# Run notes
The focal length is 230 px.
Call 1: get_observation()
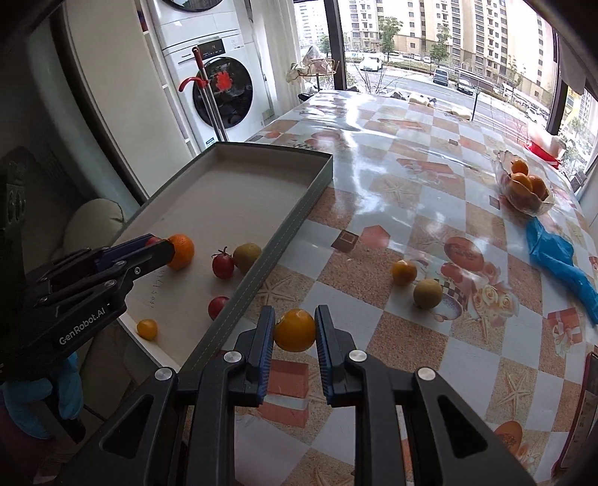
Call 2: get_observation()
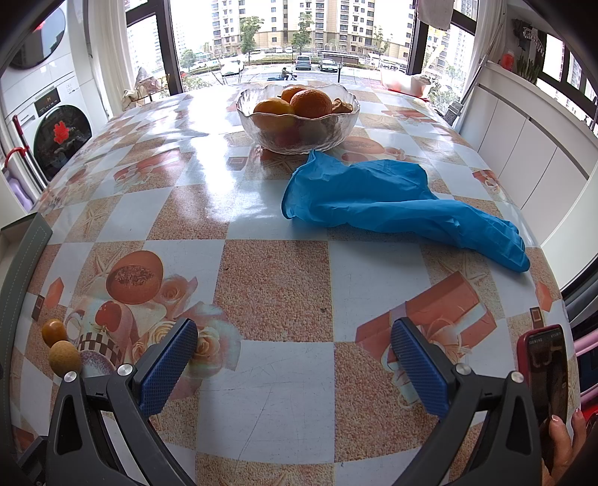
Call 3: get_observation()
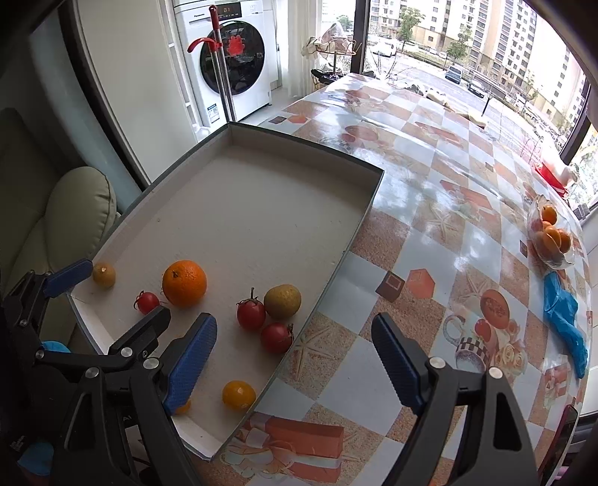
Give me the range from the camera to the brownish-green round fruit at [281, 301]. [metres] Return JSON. {"result_m": 0.16}
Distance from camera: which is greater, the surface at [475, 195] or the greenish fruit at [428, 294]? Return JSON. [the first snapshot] {"result": "surface at [475, 195]"}
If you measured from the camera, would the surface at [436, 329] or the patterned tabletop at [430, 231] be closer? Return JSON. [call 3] {"result": "surface at [436, 329]"}
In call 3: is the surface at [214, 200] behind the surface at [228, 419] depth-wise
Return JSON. {"result": true}
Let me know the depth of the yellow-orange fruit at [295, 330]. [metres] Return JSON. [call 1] {"result_m": 0.10}
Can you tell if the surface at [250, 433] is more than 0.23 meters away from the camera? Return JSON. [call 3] {"result": false}
